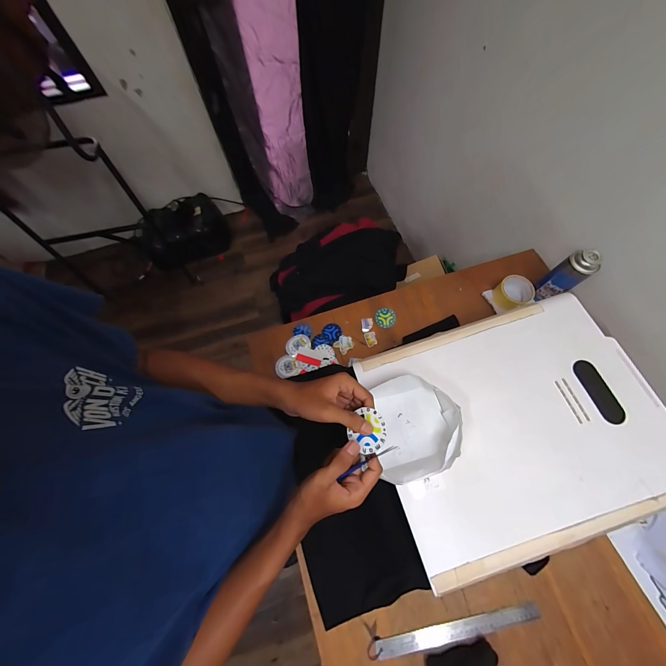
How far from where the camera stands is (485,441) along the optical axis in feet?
1.711

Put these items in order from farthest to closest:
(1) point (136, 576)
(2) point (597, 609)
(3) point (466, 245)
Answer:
(3) point (466, 245) → (2) point (597, 609) → (1) point (136, 576)

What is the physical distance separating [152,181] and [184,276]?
53.3cm

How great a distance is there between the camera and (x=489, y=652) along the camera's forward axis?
0.521 m

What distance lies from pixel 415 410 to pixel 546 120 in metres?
1.518

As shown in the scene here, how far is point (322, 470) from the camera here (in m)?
0.353

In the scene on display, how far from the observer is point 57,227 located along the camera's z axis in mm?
1533

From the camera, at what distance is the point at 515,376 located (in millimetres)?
552

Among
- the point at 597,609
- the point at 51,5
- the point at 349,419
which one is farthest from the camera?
the point at 51,5

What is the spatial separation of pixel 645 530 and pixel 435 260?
3.392 feet

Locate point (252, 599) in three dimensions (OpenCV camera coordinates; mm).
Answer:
(-96, 316, 335)

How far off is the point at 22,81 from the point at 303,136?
1162mm

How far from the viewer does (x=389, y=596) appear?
1.774 ft

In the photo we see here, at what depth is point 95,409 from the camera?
0.798 ft

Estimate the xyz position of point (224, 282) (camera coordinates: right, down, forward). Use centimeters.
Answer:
(-69.4, -31.9, 179.7)

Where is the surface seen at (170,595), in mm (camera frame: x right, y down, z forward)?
(-149, 240, 258)

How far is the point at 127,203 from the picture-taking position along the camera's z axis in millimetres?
1452

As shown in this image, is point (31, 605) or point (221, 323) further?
point (221, 323)

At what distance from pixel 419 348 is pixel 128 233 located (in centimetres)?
185.8

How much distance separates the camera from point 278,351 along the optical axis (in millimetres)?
776

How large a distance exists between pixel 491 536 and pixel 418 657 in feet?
1.010

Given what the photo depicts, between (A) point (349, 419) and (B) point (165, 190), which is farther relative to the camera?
(B) point (165, 190)

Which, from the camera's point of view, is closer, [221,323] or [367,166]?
[221,323]
